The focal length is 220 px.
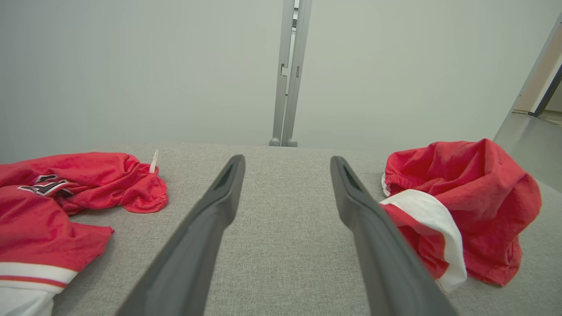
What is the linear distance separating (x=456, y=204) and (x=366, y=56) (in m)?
0.653

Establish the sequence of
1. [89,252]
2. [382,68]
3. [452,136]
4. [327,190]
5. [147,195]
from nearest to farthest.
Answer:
[89,252], [147,195], [327,190], [382,68], [452,136]

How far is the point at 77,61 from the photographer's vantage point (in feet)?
2.007

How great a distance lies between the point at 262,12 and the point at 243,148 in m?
0.433

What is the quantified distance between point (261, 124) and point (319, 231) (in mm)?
569

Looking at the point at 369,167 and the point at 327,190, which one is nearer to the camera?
the point at 327,190

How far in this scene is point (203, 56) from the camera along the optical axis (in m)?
0.657

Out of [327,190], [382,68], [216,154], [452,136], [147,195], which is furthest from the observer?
[452,136]

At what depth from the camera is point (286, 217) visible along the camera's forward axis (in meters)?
0.278

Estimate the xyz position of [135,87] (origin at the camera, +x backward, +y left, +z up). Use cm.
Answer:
(-67.1, 46.2, 19.9)

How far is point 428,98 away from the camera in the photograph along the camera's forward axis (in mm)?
806

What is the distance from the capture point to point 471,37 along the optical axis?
71.5 cm

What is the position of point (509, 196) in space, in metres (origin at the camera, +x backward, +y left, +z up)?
(-0.196, -0.220, -0.045)

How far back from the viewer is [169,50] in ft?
2.088

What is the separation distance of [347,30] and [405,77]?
0.278 metres

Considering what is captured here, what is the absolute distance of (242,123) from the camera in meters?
0.774

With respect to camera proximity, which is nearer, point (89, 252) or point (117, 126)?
point (89, 252)

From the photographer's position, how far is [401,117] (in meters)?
0.833

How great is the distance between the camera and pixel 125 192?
263 mm

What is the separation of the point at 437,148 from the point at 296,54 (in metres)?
0.531

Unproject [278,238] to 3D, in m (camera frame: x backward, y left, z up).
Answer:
(-0.250, 0.003, -0.103)

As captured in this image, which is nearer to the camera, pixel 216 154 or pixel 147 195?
pixel 147 195

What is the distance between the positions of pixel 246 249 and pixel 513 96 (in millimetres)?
1223
